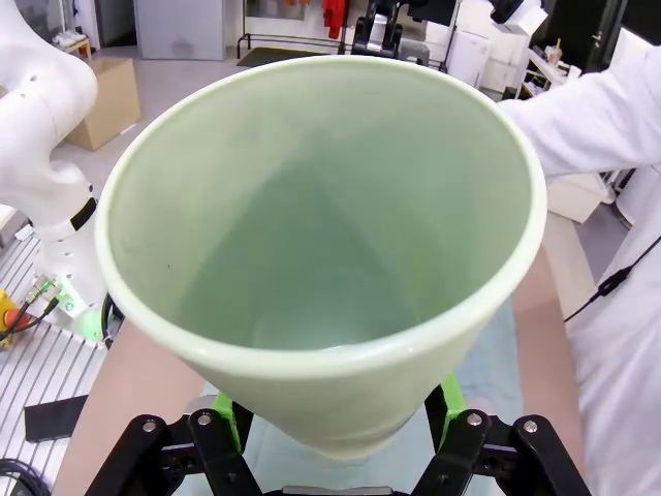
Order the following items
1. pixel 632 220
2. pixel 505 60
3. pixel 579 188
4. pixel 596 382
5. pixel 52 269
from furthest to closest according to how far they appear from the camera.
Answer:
pixel 505 60
pixel 632 220
pixel 579 188
pixel 52 269
pixel 596 382

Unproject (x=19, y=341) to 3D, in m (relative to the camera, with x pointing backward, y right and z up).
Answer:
(-0.495, -0.569, -0.153)

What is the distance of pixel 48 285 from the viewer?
0.51 metres

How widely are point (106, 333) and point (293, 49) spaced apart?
372.1cm

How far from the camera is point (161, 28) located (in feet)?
9.62

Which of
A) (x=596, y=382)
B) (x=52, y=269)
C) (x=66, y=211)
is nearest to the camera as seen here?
(x=596, y=382)

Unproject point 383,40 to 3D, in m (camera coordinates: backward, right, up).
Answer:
(-0.238, 0.037, 0.156)

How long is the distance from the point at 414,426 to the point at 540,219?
0.36 meters

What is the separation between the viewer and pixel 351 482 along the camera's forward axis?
0.32m

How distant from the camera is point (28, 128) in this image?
30.8 cm

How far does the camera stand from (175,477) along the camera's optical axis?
89 millimetres

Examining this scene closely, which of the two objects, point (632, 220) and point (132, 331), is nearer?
point (132, 331)

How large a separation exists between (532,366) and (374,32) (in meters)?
0.42

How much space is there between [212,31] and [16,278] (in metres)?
3.25

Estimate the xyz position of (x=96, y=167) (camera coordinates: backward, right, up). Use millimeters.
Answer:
(-1979, -1480, 561)

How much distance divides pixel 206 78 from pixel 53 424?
316.7 cm

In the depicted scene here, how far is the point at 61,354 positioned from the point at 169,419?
32.6 cm

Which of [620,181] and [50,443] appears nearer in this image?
[50,443]

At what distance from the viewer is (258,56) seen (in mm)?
3299

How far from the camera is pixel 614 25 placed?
2.22 meters

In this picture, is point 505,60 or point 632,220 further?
point 505,60

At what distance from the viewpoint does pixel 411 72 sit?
9.2cm

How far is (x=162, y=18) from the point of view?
283.3 centimetres
